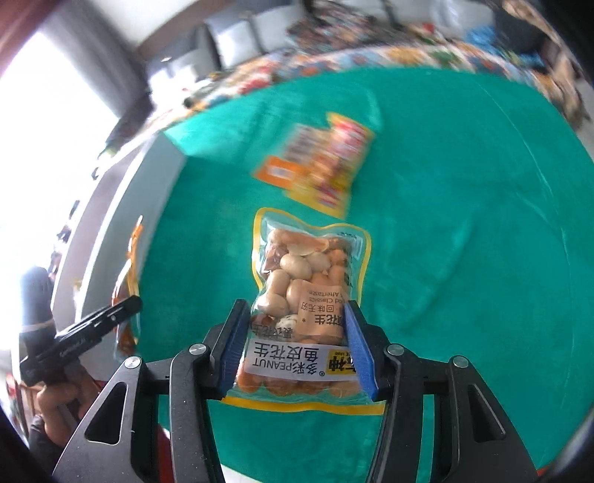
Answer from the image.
the peanut bag at x=308, y=297 / the point at x=371, y=155 distance: 22.5 centimetres
real distance the point at x=334, y=254 to the point at x=360, y=72: 45.8 centimetres
Euclidean distance the point at x=438, y=280 to the point at x=384, y=343: 13.9 centimetres
range the point at x=140, y=273 to the point at x=240, y=389: 34.7 centimetres
